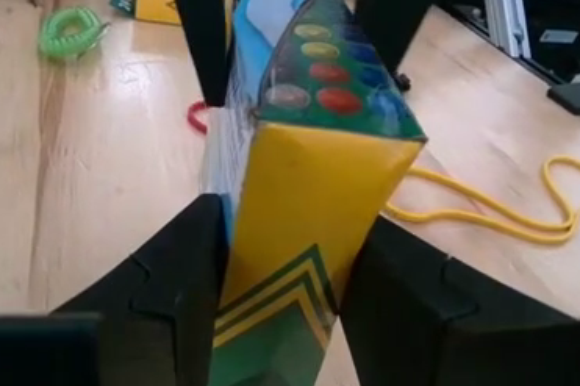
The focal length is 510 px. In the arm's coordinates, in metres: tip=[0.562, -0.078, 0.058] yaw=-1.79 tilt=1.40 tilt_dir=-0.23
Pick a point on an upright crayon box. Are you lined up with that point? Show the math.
Upright crayon box: pixel (311, 166)
Where the gripper would land if lowered vertically: (276, 221)
Offset right in the picture ≈ -0.001 m
Offset up in the picture ≈ -0.024 m, after correcting for the viewing angle (in raw pixels, the point is above the landing spot)
Picture right, in the arm's axes = (cos(yaw), sin(yaw)) = (cos(-1.79), sin(-1.79)) = (-0.217, -0.976)
Picture up, in the arm's axes = (-sin(yaw), cos(yaw)) = (0.976, -0.217)
Move = offset right × picture right + offset up × picture up = -0.001 × (-0.217, -0.976) + (-0.024) × (0.976, -0.217) = (-0.023, 0.006) m
New position = tip + move = (0.562, -0.078) + (-0.023, 0.006) = (0.539, -0.072) m
Length of the move = √((-0.023)² + 0.006²) = 0.024 m
Lined up (within 0.02 m)? 0.024 ≥ 0.02, so no
